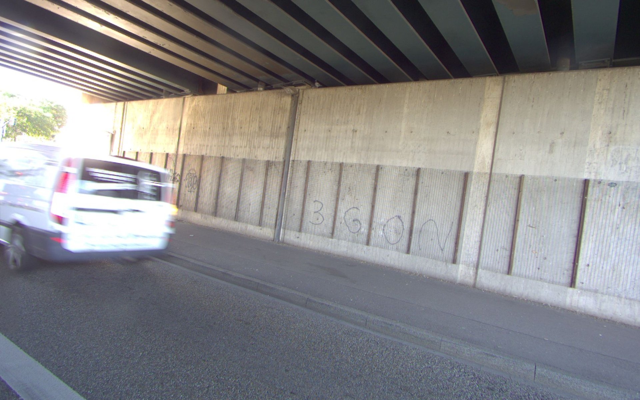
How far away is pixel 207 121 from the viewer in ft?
39.2

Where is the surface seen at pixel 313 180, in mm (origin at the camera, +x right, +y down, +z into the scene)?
(-234, -782, 9413)

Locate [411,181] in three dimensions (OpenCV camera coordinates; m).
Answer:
(2.18, -0.64, 7.98)

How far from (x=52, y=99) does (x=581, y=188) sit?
90700 millimetres

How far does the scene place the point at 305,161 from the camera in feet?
31.6

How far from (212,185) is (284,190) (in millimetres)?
3280

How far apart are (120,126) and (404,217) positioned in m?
13.7

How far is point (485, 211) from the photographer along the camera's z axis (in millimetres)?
7144

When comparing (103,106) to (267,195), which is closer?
(267,195)

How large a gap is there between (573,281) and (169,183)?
7.56 meters

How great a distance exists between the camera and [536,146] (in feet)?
22.0

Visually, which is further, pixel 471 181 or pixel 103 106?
pixel 103 106

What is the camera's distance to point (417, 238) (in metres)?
7.83

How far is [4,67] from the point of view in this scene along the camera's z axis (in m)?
14.2

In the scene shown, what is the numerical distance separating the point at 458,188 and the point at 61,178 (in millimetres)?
7221

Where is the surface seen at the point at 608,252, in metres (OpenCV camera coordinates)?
(5.27, 0.77, 6.04)

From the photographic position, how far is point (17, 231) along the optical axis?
15.4 ft

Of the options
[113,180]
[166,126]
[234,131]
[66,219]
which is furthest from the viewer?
[166,126]

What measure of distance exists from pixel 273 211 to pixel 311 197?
1421mm

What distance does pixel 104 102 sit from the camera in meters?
18.1

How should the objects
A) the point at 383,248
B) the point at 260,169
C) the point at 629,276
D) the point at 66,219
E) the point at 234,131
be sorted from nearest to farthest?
the point at 66,219
the point at 629,276
the point at 383,248
the point at 260,169
the point at 234,131

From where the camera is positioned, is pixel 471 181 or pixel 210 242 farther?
pixel 210 242

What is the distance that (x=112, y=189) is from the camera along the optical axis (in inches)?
182
